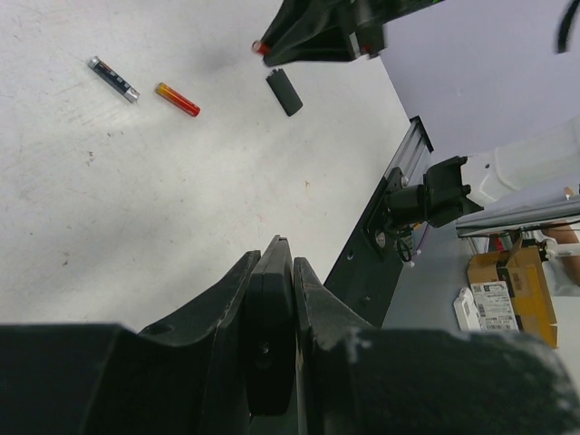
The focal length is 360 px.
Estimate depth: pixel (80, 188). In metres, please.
Close to 0.262 m.
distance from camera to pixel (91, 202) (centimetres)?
That's 26.6 cm.
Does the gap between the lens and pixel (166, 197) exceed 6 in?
Yes.
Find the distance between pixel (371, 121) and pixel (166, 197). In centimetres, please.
About 44.1 cm.
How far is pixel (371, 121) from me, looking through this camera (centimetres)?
About 63.7 cm from the camera.
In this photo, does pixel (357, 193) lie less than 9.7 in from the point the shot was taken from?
No.
